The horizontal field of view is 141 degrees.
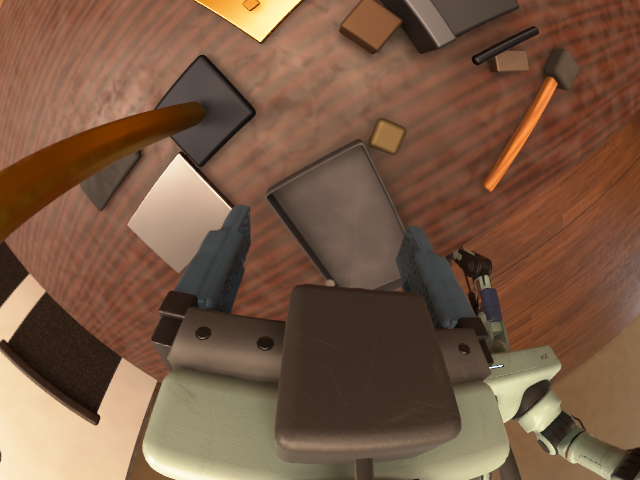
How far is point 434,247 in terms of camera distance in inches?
15.40

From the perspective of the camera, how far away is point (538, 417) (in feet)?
1.293

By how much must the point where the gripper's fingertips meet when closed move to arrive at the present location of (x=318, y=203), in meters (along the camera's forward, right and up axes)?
(0.192, -0.007, 0.046)

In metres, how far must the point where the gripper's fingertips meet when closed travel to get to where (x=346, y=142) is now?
0.191

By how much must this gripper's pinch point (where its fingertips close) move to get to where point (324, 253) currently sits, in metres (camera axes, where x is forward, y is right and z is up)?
(0.237, 0.002, -0.024)

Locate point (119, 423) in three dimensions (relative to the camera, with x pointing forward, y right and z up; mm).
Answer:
(1002, -1265, -1158)

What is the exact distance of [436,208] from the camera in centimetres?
35.3

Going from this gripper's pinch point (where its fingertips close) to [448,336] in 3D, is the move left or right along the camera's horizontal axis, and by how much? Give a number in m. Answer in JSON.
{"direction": "right", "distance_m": 0.037}

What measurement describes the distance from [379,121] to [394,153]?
0.044 m

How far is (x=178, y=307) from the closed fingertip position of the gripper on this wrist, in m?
0.099

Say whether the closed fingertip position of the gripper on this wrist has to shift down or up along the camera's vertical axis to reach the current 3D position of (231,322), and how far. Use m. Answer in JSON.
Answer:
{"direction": "down", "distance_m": 0.027}

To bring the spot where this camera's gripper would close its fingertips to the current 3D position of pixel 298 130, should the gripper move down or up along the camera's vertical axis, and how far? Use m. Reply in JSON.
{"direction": "up", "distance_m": 0.131}

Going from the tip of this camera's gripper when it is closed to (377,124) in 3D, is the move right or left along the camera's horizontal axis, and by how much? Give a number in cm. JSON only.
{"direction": "right", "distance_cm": 6.3}

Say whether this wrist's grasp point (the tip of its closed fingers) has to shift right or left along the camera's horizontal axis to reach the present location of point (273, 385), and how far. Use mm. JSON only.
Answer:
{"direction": "left", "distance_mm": 16}

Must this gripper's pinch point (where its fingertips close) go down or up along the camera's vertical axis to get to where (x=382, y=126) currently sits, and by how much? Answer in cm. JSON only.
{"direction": "up", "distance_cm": 13.0}

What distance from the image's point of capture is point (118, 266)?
427mm

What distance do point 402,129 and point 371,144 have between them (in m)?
0.043

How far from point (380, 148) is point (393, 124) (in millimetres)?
34

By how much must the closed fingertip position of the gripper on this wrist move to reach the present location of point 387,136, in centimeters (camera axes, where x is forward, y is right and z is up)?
(12.8, 7.6, 12.0)

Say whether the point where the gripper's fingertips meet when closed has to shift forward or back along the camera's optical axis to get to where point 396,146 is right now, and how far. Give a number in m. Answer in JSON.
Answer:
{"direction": "forward", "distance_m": 0.135}
